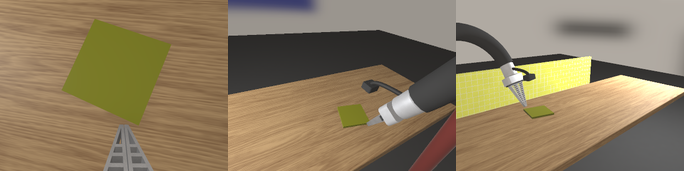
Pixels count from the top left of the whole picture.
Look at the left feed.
1. So how far is pixel (46, 138) from the tile at (117, 70)? Round it.
Measured in 3D, the distance from pixel (46, 138) to the tile at (117, 70) is 0.13m.
2. So how far is pixel (54, 166) from pixel (183, 62)? Round it.
Measured in 3D, the distance from pixel (54, 166) to pixel (183, 62) is 0.21m.
3. So how far is pixel (202, 2) from pixel (80, 135)? Round it.
Measured in 3D, the distance from pixel (202, 2) to pixel (80, 135) is 0.24m.
